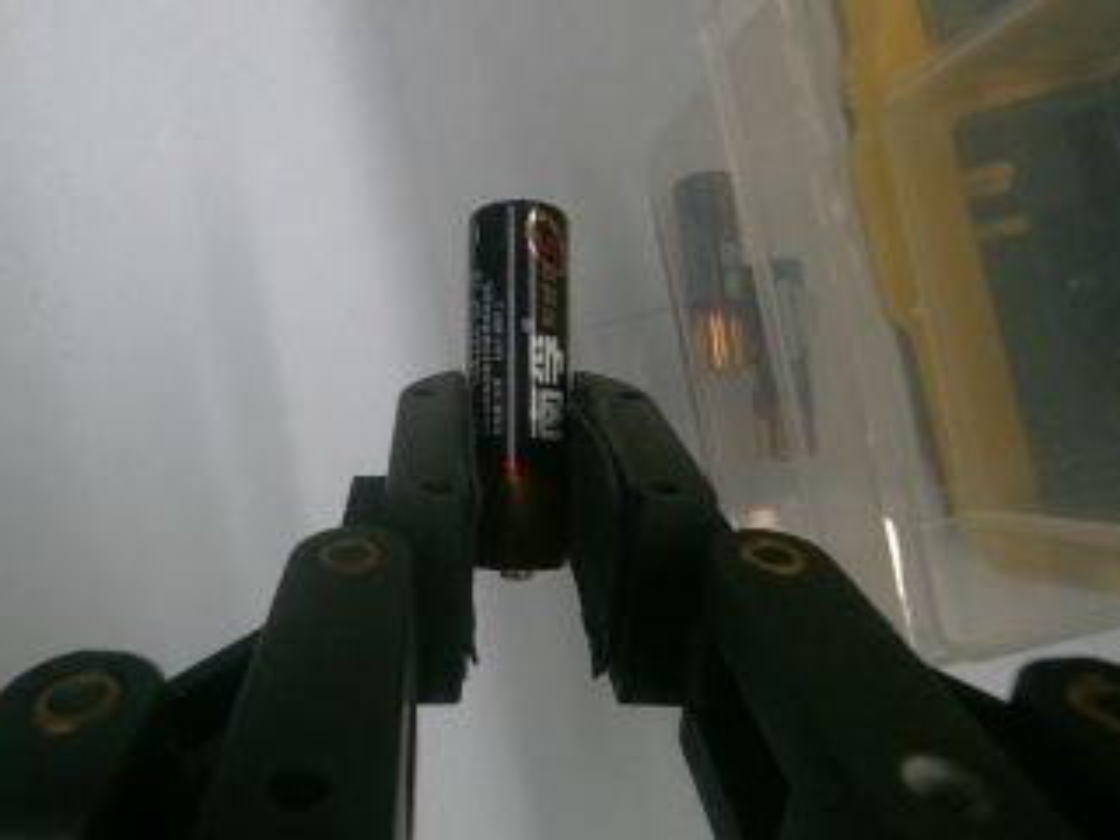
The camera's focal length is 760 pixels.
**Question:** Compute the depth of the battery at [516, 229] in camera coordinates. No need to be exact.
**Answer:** Looks like 10 centimetres.

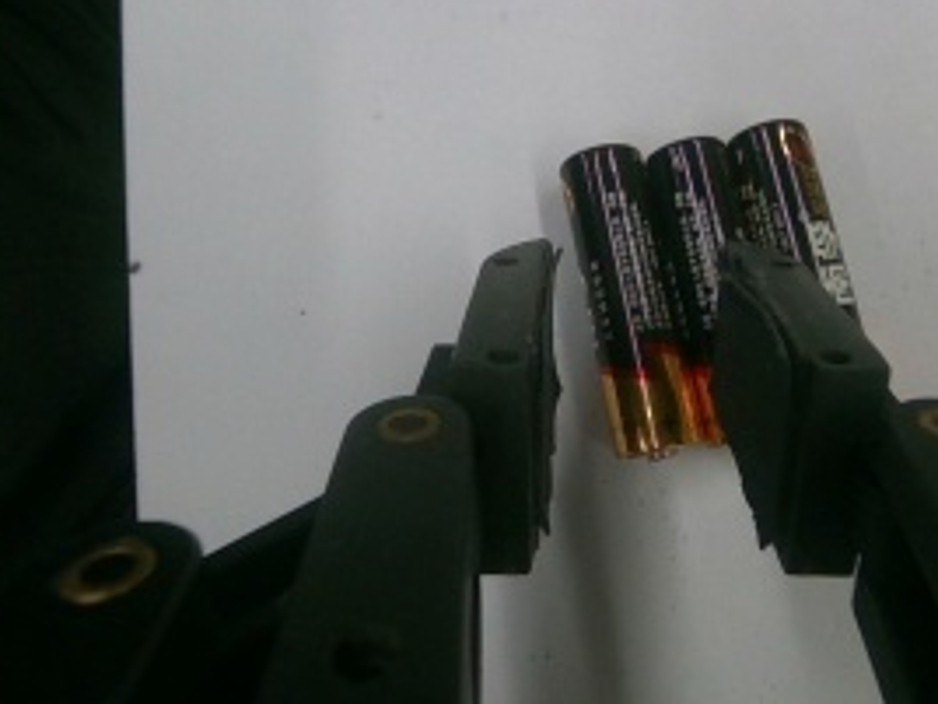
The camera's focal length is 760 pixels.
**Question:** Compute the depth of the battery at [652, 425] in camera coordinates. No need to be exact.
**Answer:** Looks like 12 centimetres.

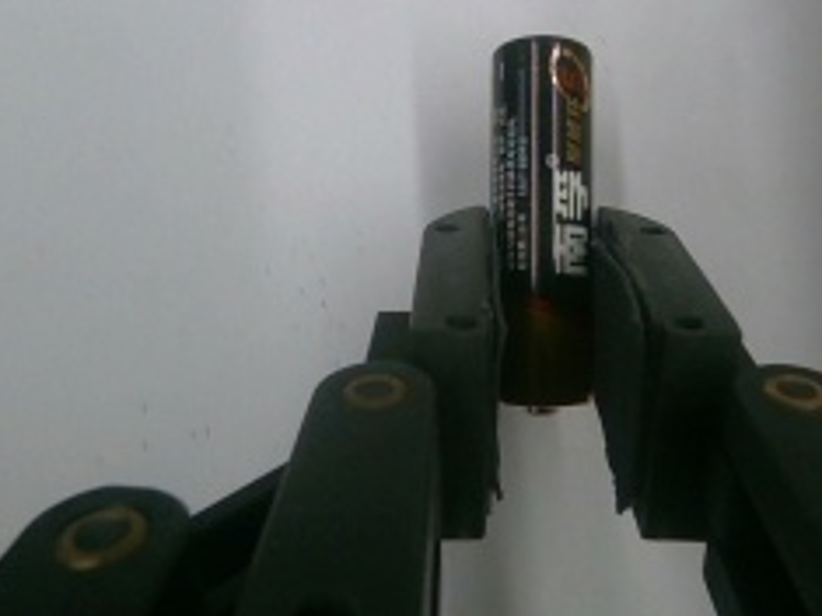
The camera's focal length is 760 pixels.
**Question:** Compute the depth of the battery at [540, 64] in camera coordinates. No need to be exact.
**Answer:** Looks like 10 centimetres.

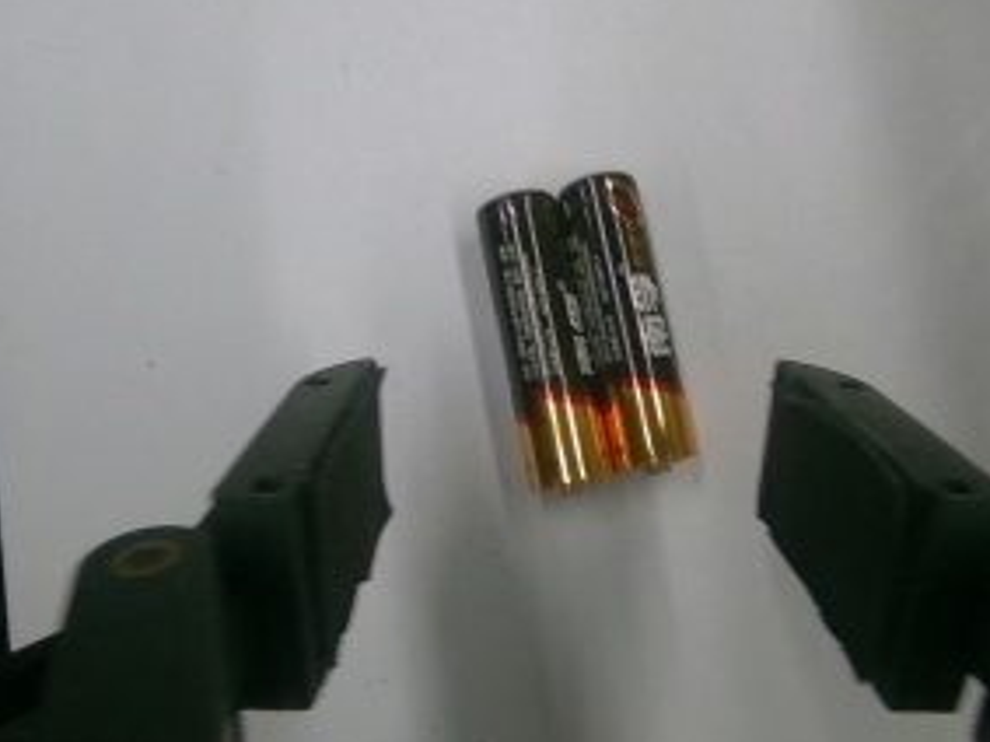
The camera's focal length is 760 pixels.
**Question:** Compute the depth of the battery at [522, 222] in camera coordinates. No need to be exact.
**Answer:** Looks like 12 centimetres.

